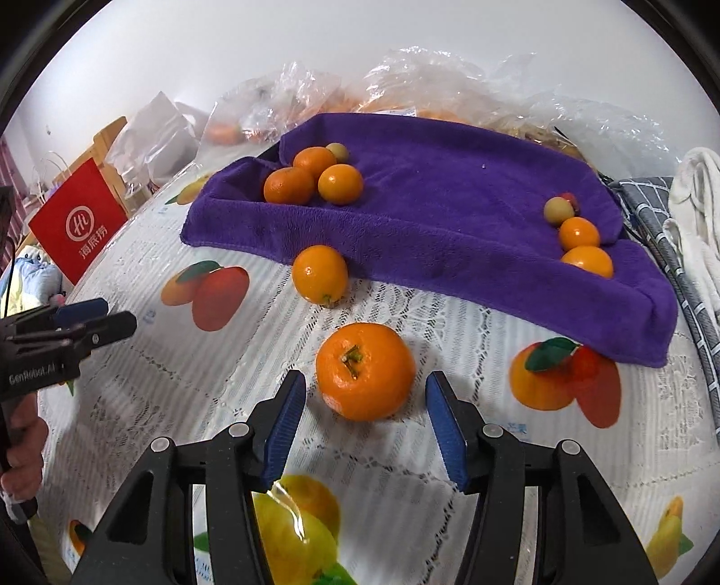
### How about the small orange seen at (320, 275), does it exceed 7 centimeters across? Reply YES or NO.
NO

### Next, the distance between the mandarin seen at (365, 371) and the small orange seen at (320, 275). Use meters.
0.061 meters

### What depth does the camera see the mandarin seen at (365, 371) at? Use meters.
0.100 meters

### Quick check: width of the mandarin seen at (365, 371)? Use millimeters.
40 millimeters

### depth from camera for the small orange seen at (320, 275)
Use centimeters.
14.0 centimeters

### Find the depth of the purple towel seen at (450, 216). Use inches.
7.5 inches

